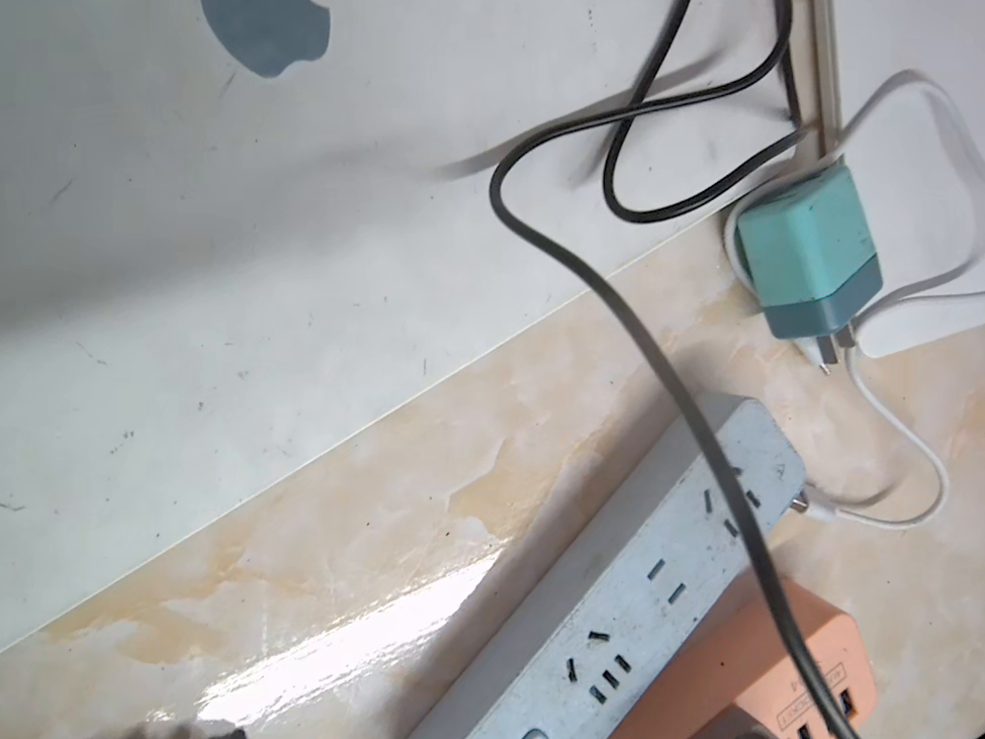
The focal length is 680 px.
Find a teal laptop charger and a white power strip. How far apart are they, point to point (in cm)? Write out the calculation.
Teal laptop charger: pixel (809, 260), depth ≈ 22.7 cm
White power strip: pixel (526, 715), depth ≈ 21.8 cm
Difference in the image plane ≈ 16.8 cm
Depth difference = 22.7 - 21.8 = 0.9 cm
Straight-line distance = √(difference in the image plane² + depth difference²) = √(16.8² + 0.9²) = 16.8 cm
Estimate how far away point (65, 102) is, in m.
0.166
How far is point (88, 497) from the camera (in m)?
0.179
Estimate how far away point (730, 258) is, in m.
0.251
